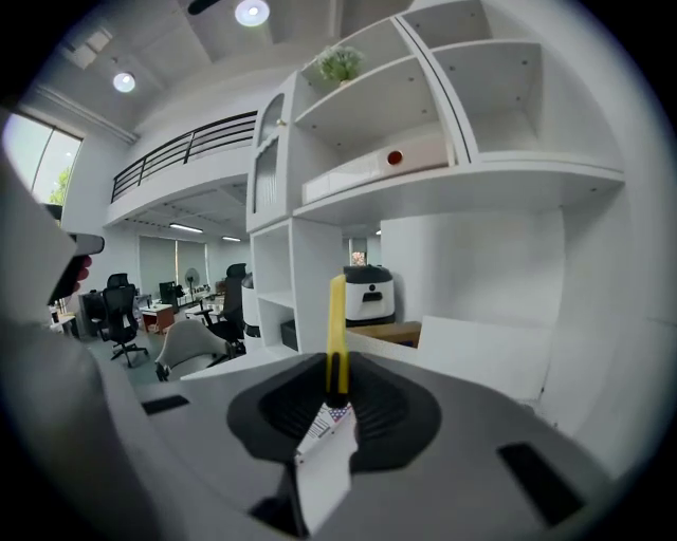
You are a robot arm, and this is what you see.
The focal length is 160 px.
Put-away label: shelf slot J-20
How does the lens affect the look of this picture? It is a wide fisheye view with curved lines and dark corners.
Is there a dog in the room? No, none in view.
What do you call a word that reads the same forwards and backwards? A palindrome
camera-to-point (449, 210) minus camera-to-point at (336, 336)? 25.2 cm
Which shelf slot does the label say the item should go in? The label says it should go in shelf slot J-20.
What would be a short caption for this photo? Gripper view of white shelves in an office
